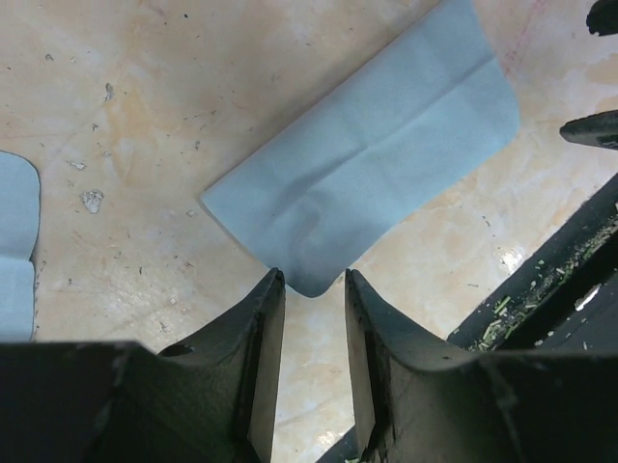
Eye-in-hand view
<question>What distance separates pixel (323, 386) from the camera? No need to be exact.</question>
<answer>19 cm.</answer>
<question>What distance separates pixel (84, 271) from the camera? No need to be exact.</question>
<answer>16 cm.</answer>
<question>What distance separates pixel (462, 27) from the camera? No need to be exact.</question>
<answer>16 cm.</answer>
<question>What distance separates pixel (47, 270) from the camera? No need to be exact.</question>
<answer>15 cm.</answer>
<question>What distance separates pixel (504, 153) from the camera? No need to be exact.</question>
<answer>18 cm.</answer>
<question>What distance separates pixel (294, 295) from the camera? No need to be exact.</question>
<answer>17 cm.</answer>
